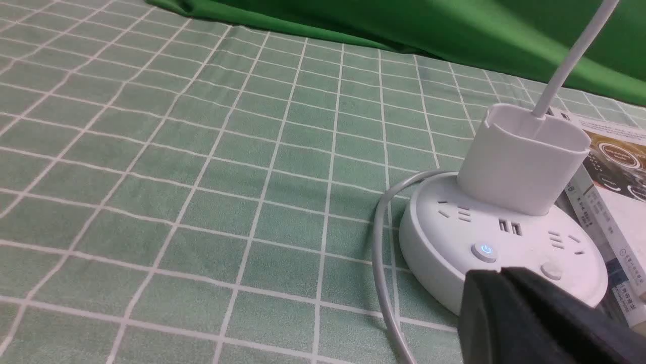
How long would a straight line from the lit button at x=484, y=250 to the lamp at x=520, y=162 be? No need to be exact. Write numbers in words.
Seven centimetres.

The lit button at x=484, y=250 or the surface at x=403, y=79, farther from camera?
The surface at x=403, y=79.

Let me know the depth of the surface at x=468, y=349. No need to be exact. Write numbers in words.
Eleven centimetres.

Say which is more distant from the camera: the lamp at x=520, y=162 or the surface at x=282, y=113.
The surface at x=282, y=113.

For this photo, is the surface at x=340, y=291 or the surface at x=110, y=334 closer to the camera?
The surface at x=110, y=334.

